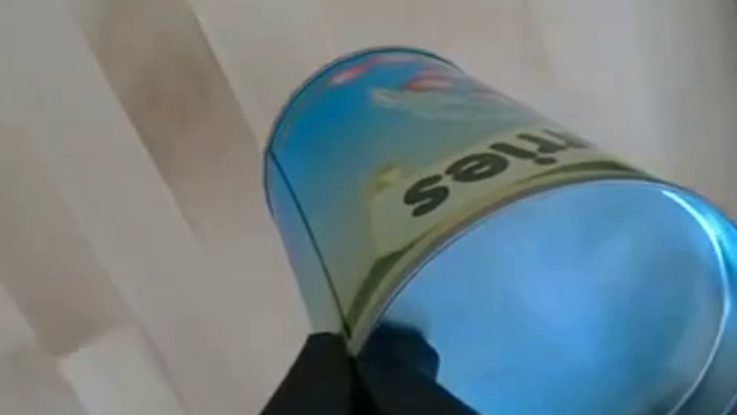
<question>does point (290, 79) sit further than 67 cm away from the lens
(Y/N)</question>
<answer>N</answer>
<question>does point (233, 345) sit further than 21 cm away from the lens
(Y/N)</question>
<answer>Y</answer>
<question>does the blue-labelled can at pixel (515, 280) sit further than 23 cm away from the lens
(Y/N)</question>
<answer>N</answer>
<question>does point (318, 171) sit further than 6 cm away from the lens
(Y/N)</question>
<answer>Y</answer>
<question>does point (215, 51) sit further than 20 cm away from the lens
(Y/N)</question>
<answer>Y</answer>
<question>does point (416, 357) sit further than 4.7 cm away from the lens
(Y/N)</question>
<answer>Y</answer>
